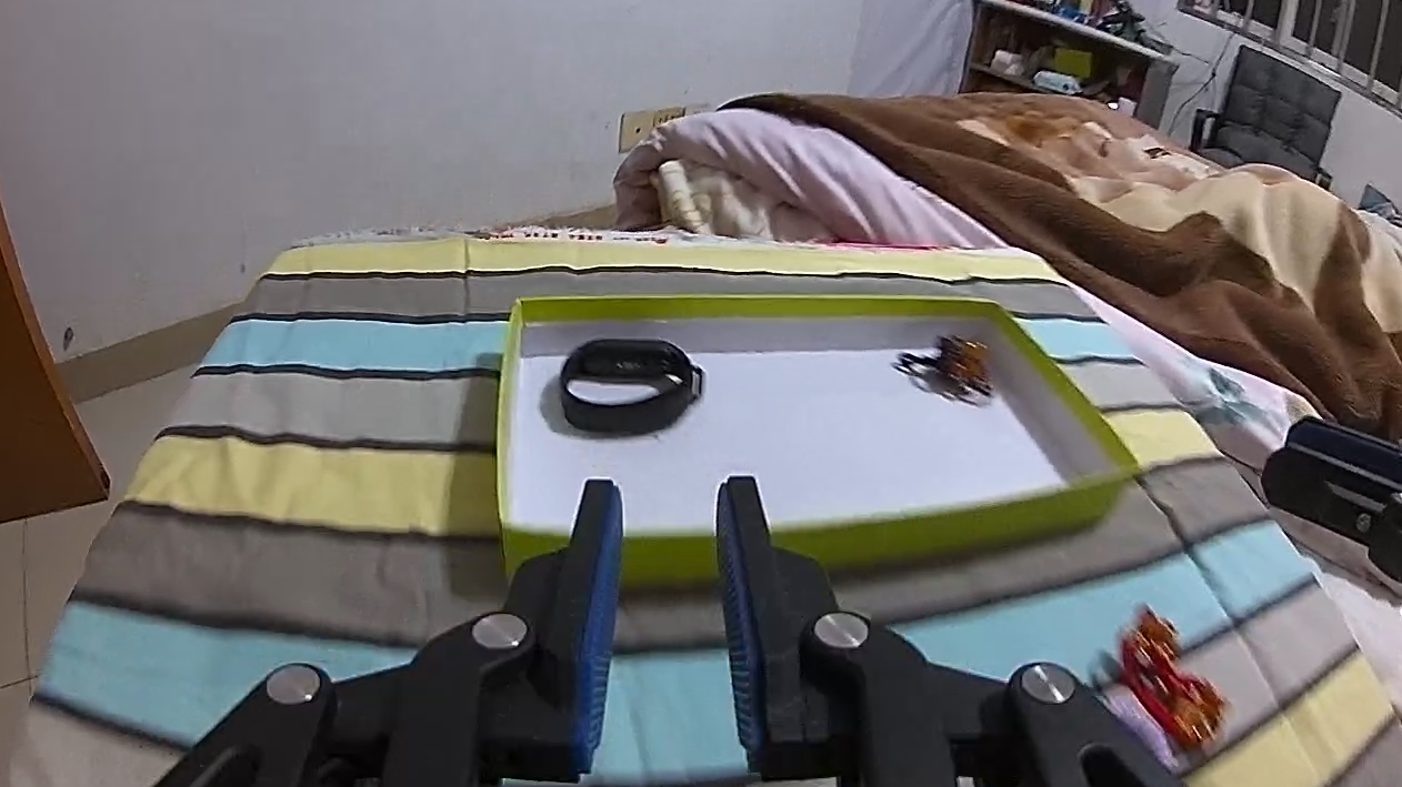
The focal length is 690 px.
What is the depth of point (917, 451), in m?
0.306
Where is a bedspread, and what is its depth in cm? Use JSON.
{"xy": [314, 503], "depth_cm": 24.4}
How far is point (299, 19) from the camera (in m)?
0.958
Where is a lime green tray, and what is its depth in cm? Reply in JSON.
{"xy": [870, 468], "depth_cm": 29.5}
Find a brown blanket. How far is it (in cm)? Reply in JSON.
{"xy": [1252, 268], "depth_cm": 58.1}
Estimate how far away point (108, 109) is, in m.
0.809
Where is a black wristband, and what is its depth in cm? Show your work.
Location: (660, 363)
Edges: (560, 385), (700, 389)
Apparent size = sqrt((700 - 560)^2 + (389 - 385)^2) = 140 px
Actual size: about 6.8 cm
Distance from the camera = focal length * actual size / apparent size = 690 * 6.8 / 140 = 33.5 cm
